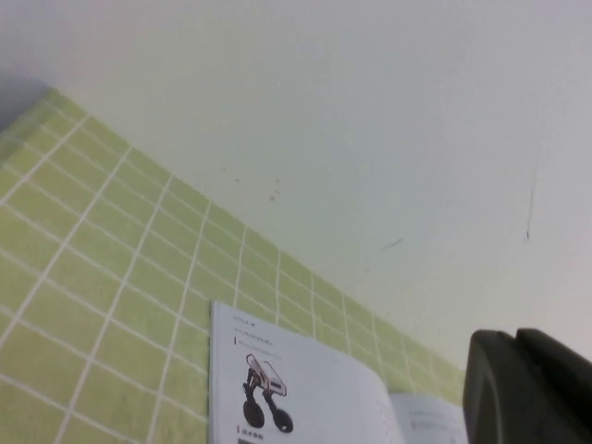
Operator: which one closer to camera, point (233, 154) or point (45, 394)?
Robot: Point (45, 394).
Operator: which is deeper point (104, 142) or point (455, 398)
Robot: Point (455, 398).
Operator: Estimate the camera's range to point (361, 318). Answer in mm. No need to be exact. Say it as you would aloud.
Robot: Six hundred fifty-two millimetres.
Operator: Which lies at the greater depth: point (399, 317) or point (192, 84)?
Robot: Point (399, 317).
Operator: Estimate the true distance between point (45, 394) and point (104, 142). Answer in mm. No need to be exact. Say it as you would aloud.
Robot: Two hundred eighty-two millimetres.
